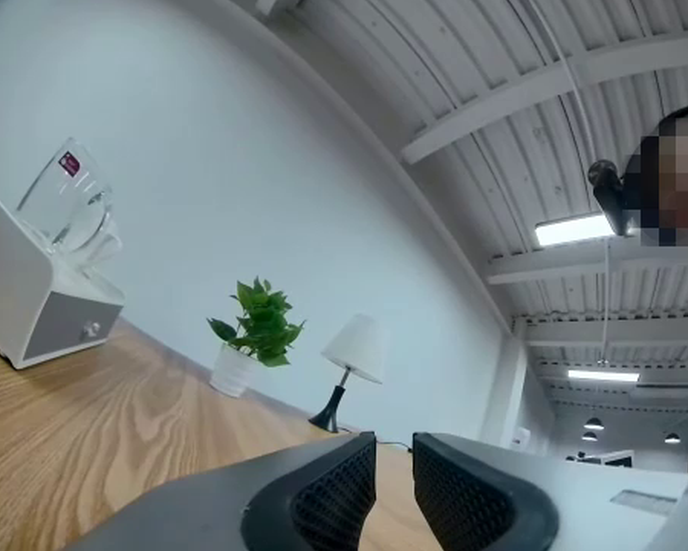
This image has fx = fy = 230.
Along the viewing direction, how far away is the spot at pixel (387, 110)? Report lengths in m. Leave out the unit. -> 1.86
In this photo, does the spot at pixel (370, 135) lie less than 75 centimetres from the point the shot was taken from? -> Nope.
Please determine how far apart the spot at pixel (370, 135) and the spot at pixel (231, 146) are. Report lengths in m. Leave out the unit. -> 1.04
